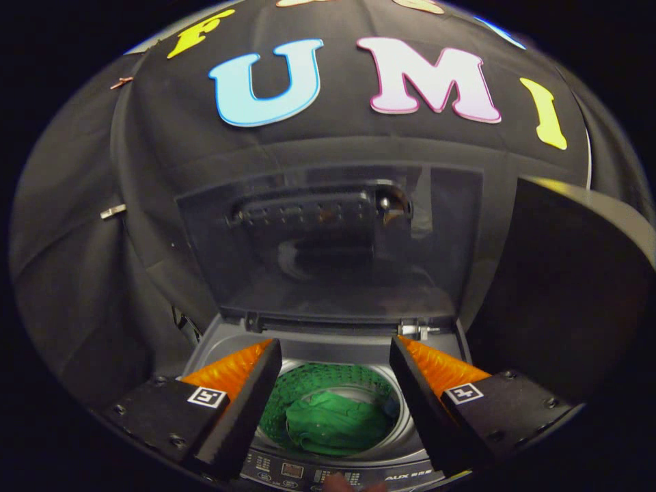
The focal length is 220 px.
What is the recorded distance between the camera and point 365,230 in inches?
8.50

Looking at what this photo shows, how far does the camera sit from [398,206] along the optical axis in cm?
20.3

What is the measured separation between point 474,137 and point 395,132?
0.686ft

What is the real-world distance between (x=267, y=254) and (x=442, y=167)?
0.687ft

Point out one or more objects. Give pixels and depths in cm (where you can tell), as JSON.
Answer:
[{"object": "drum", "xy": [331, 383]}, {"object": "grey top-loading washing machine", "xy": [221, 338], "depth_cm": 26.0}, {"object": "green garment", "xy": [334, 424]}]

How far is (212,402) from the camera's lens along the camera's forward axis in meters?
0.06

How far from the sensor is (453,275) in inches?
8.95

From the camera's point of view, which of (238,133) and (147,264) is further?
(147,264)

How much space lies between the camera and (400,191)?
0.645ft

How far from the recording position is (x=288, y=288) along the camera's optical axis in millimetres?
267

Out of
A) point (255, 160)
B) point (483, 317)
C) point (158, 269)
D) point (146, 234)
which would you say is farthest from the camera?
point (158, 269)

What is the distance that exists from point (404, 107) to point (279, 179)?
0.42 meters

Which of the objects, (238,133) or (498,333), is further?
(238,133)

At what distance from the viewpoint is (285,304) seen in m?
0.28

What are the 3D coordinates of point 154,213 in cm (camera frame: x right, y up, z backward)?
(-61.7, 14.0, -61.4)

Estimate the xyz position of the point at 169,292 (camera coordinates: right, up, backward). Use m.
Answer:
(-0.657, -0.207, -0.734)

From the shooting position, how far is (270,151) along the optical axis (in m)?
0.49

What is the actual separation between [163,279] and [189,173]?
0.50 meters
